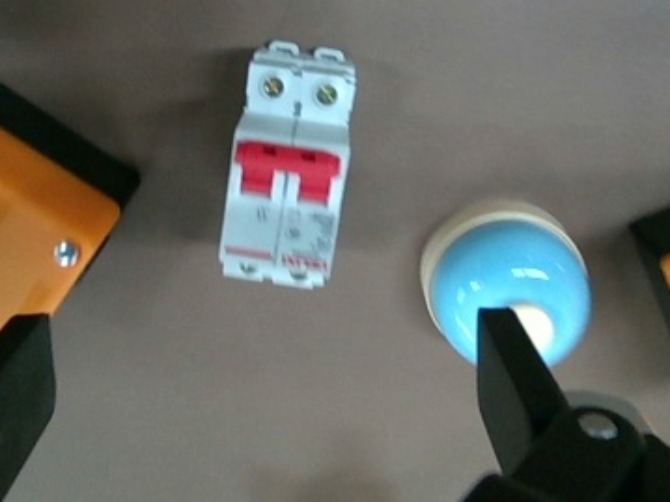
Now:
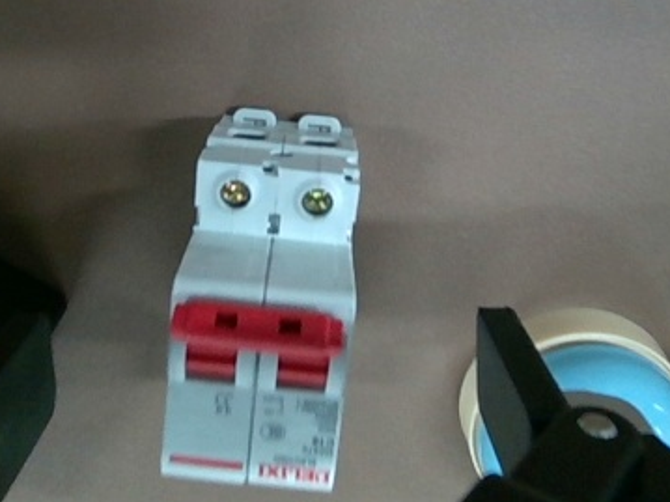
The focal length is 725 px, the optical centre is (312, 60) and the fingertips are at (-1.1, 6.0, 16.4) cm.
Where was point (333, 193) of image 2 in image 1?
[337, 88]
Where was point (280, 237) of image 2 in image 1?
[301, 119]
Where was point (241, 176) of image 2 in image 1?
[278, 75]
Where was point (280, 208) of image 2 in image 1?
[302, 98]
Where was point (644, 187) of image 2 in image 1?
[557, 112]
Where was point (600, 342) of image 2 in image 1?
[522, 220]
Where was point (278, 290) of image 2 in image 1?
[301, 139]
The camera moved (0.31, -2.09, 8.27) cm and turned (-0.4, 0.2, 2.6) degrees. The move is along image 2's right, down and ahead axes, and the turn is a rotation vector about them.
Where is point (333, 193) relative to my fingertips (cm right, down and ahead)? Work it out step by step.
In image 1: (337, 88)
Lens distortion: small
Corrected for the turn = (337, 88) rotated by (0.4, -0.2, -2.6) degrees = (336, 82)
Disparity in y = 82 - 193 = -111 px
Pixels from centre = 82 - 60 = 22 px
Depth = (focal length · move down - pixels from centre · move ahead) / disparity = (725 · (-2.09) - 22 · 8.27) / (-111) = (-1515.25 - 181.94) / (-111) = -1697.19 / (-111) = 15.3 cm
Right of the camera = (x - centre x) · depth / focal length = (333 - 312) · 15.3 / 725 = 0.4 cm
Down from the camera = (y - centre y) · depth / focal length = (193 - 60) · 15.3 / 725 = 2.8 cm
Offset = (right, down, depth) - fingertips = (0.4, 2.8, 15.3) - (-1.1, 6.0, 16.4) = (1.5, -3.2, -1.1) cm
Between the fingers? no
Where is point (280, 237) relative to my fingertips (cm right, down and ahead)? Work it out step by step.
In image 1: (301, 119)
Lens distortion: small
Corrected for the turn = (301, 119) rotated by (0.4, -0.2, -2.6) degrees = (301, 114)
Disparity in y = 114 - 237 = -123 px
Pixels from centre = 114 - 60 = 54 px
Depth = (focal length · move down - pixels from centre · move ahead) / disparity = (725 · (-2.09) - 54 · 8.27) / (-123) = (-1515.25 - 446.58) / (-123) = -1961.83 / (-123) = 15.9 cm
Right of the camera = (x - centre x) · depth / focal length = (280 - 312) · 15.9 / 725 = -0.7 cm
Down from the camera = (y - centre y) · depth / focal length = (237 - 60) · 15.9 / 725 = 3.9 cm
Offset = (right, down, depth) - fingertips = (-0.7, 3.9, 15.9) - (-1.1, 6.0, 16.4) = (0.4, -2.1, -0.5) cm
Between the fingers? no
